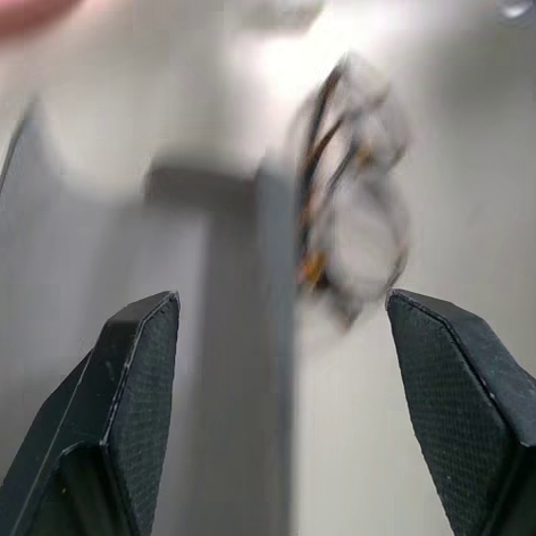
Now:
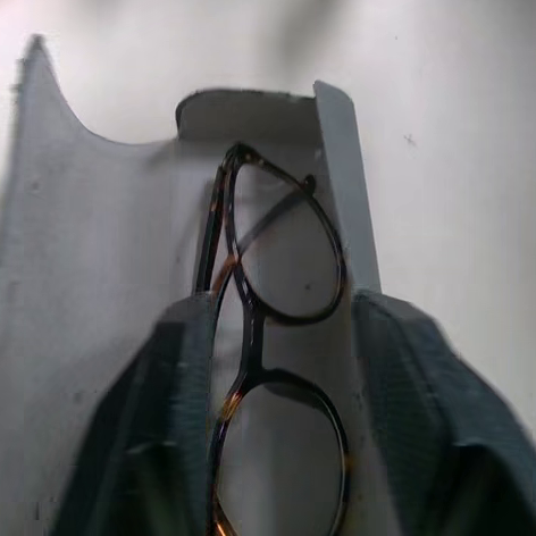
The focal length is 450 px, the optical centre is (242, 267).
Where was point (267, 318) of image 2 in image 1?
moved
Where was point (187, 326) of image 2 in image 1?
on the gripper
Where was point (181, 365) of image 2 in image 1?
on the gripper
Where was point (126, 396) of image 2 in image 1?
on the gripper
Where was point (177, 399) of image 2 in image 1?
on the gripper
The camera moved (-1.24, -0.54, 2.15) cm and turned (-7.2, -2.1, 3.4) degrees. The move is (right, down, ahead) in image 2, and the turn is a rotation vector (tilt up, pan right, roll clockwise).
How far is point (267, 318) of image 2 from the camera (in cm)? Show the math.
Match in image 1: it moved, so can't triangulate
Depth ≈ 13.3 cm
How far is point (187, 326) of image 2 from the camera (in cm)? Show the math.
Match in image 1: it moves with the camera, so can't triangulate
Depth ≈ 8.8 cm
